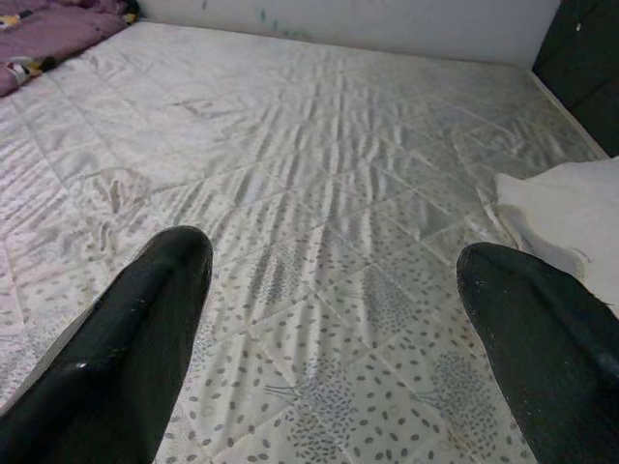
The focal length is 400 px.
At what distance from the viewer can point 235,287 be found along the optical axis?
49.1 cm

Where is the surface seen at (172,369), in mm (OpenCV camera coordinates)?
(-28, 28, 79)

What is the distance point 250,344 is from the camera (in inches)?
17.07

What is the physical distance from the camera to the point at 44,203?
580 millimetres

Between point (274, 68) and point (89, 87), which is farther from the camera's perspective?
point (274, 68)

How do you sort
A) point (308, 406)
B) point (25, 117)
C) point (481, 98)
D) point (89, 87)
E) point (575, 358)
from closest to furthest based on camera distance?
point (575, 358), point (308, 406), point (25, 117), point (89, 87), point (481, 98)

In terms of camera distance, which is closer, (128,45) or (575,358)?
(575,358)

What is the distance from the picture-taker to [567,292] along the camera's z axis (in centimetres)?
7.0

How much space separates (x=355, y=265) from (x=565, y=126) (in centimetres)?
72.7

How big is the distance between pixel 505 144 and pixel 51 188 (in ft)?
2.807

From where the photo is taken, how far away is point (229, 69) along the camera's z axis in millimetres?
1013

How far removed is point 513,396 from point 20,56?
3.839 ft

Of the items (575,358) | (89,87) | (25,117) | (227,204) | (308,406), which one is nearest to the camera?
(575,358)

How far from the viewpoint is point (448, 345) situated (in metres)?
0.458

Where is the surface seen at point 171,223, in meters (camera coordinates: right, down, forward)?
(-0.202, -0.012, 0.565)

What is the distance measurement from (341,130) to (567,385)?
0.792 metres

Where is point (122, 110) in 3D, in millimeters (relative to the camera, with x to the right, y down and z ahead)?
(-392, -251, 808)

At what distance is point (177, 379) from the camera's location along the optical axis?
8.3 cm

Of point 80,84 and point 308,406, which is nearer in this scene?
point 308,406

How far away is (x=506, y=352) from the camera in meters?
0.081

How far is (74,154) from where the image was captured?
681mm

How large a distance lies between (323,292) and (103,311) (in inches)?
17.33

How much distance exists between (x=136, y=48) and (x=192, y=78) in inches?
10.36
